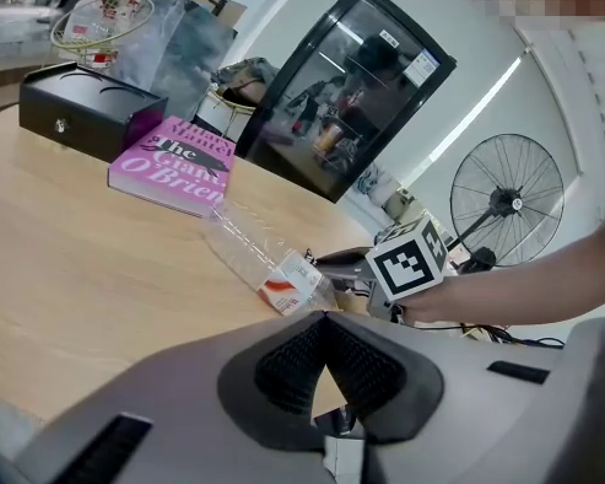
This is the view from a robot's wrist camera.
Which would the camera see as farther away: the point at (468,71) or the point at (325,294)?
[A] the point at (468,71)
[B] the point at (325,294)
A

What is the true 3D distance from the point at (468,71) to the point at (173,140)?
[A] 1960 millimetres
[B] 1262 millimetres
A

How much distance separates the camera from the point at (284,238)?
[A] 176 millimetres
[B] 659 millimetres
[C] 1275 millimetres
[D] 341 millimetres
D

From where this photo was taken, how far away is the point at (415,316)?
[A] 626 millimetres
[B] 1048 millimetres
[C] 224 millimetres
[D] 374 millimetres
C

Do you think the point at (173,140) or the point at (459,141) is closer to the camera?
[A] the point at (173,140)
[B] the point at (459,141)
A

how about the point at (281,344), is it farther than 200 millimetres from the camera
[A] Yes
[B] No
B

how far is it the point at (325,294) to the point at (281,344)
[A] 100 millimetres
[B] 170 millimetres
B

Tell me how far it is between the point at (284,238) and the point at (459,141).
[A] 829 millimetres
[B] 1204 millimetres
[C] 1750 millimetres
C

